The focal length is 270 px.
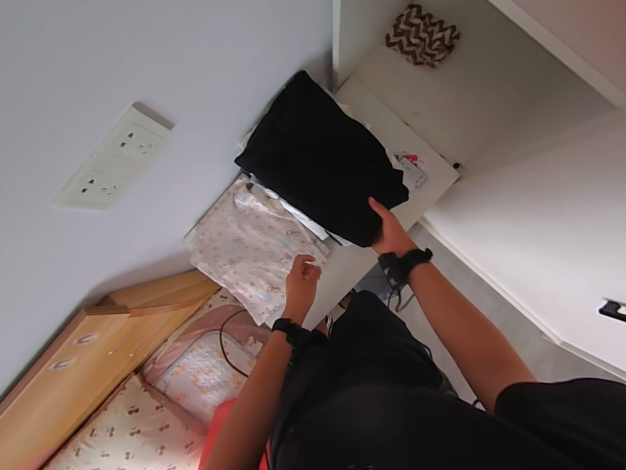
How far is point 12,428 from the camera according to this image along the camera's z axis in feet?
2.213

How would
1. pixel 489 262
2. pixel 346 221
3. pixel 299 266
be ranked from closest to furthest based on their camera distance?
pixel 299 266
pixel 346 221
pixel 489 262

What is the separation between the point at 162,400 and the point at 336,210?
0.967 m

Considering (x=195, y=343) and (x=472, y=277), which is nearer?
(x=195, y=343)

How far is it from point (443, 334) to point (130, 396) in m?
1.068

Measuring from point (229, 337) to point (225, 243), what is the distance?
0.477m

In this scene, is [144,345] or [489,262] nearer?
[144,345]

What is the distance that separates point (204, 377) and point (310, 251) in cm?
69.4

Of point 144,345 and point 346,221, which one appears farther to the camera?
point 144,345

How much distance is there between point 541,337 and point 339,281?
1197 millimetres

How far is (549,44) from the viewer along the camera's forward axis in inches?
12.84

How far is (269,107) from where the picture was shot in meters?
0.610

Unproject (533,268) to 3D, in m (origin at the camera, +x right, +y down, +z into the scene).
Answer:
(0.779, 0.117, 0.946)

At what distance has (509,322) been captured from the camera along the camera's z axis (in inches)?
53.17

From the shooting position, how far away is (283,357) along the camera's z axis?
1.513ft

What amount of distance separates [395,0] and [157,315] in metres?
1.119

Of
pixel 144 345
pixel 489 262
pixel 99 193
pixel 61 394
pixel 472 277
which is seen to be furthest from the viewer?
pixel 472 277

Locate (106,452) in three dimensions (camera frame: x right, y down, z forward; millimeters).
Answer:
(-702, 740, 912)

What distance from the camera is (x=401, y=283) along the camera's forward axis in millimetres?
517

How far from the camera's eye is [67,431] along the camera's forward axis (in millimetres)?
898

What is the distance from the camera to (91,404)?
2.924ft

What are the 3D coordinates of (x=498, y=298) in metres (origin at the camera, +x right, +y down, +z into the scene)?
(0.933, 0.319, 1.347)

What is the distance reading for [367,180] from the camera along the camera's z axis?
645mm
